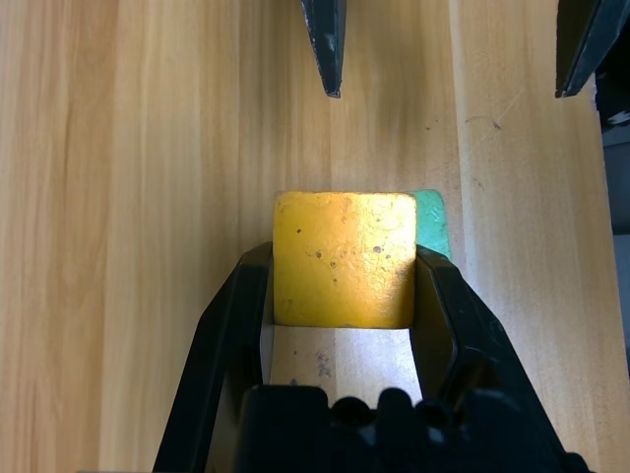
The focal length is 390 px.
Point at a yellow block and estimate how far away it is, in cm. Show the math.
Location: (345, 245)
Edges: (274, 258), (414, 261)
Apparent size = sqrt((414 - 274)^2 + (261 - 258)^2) = 140 px
Actual size ≈ 3.9 cm
Distance = focal length * actual size / apparent size = 390 * 3.9 / 140 = 10.9 cm
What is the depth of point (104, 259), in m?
0.23
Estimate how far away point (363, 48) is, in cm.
24.7
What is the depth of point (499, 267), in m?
0.23
